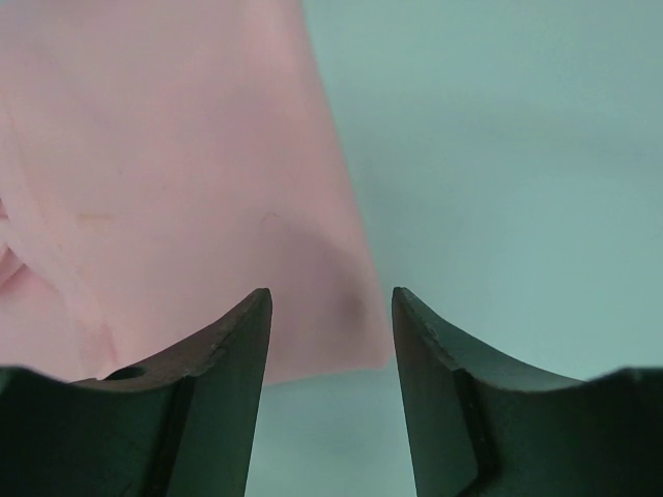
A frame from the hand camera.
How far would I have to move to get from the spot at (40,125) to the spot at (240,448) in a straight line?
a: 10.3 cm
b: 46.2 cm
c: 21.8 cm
c: 21.8 cm
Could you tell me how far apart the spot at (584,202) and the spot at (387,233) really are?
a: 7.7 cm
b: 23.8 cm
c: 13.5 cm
a: 7.7 cm
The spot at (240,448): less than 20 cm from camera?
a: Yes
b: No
a: Yes
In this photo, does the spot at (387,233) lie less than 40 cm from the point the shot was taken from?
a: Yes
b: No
a: Yes
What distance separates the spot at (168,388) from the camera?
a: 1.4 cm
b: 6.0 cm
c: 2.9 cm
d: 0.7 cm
b: 6.0 cm
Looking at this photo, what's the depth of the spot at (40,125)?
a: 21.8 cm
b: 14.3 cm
a: 21.8 cm
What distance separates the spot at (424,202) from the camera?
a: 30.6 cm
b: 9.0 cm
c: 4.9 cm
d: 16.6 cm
d: 16.6 cm
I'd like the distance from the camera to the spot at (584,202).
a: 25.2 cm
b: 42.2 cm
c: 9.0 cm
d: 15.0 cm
d: 15.0 cm
